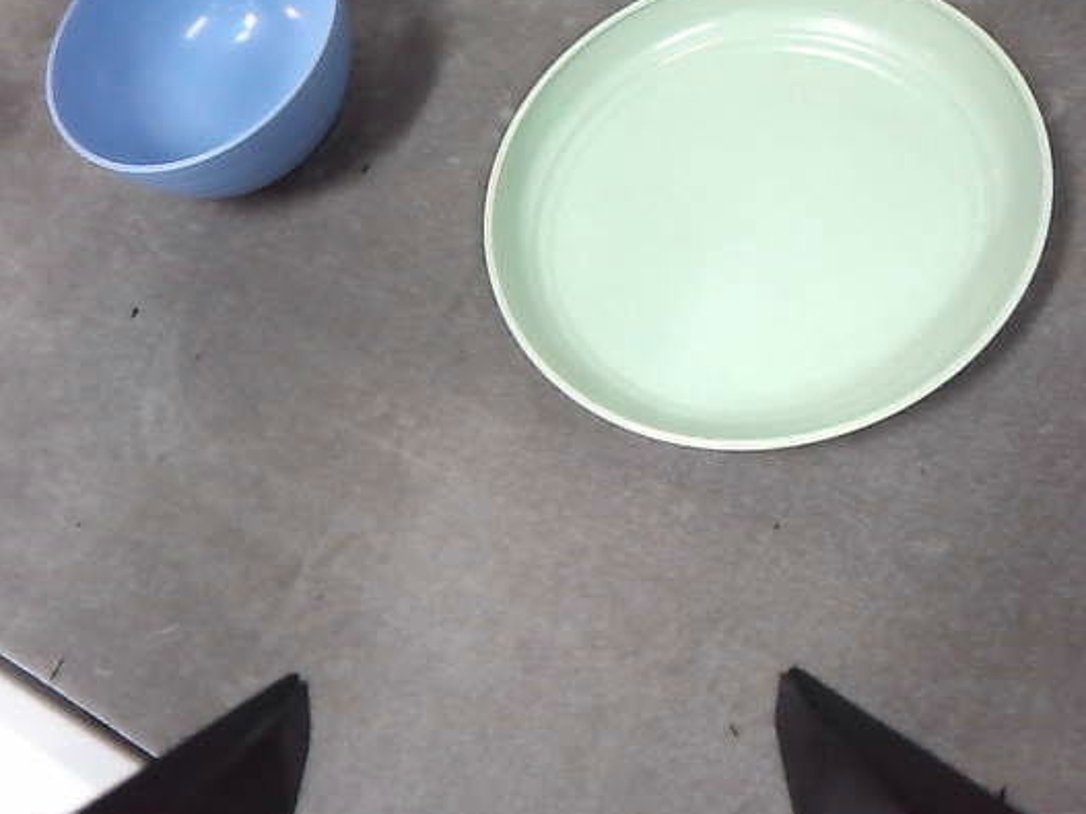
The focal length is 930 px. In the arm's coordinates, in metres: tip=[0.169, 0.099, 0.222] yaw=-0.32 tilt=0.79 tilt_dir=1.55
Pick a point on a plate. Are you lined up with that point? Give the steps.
Plate: at (769, 202)
Spot straight below the gripper: (714, 787)
Gap right in the picture ≈ 0.035 m
Gap up in the picture ≈ 0.215 m
Picture right, in the arm's axes = (cos(yaw), sin(yaw)) = (cos(-0.32), sin(-0.32)) = (0.949, -0.315)
Picture up, in the arm's axes = (-sin(yaw), cos(yaw)) = (0.315, 0.949)
Move = gap right × picture right + gap up × picture up = 0.035 × (0.949, -0.315) + 0.215 × (0.315, 0.949) = (0.101, 0.193) m
Goal = tip + move = (0.169, 0.099) + (0.101, 0.193) = (0.270, 0.292) m
Length of the move = √(0.101² + 0.193²) = 0.218 m
Lined up (within 0.02 m)? 0.218 ≥ 0.02, so no
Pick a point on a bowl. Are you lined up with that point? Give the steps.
Bowl: at (196, 79)
Spot straight below the gripper: (714, 787)
Gap right in the picture ≈ -0.220 m
Gap up in the picture ≈ 0.318 m
Picture right, in the arm's axes = (cos(yaw), sin(yaw)) = (cos(-0.32), sin(-0.32)) = (0.949, -0.315)
Picture up, in the arm's axes = (-sin(yaw), cos(yaw)) = (0.315, 0.949)
Move = gap right × picture right + gap up × picture up = -0.220 × (0.949, -0.315) + 0.318 × (0.315, 0.949) = (-0.109, 0.371) m
Goal = tip + move = (0.169, 0.099) + (-0.109, 0.371) = (0.060, 0.470) m
Length of the move = √((-0.109)² + 0.371²) = 0.387 m
Lined up (within 0.02 m)? 0.387 ≥ 0.02, so no
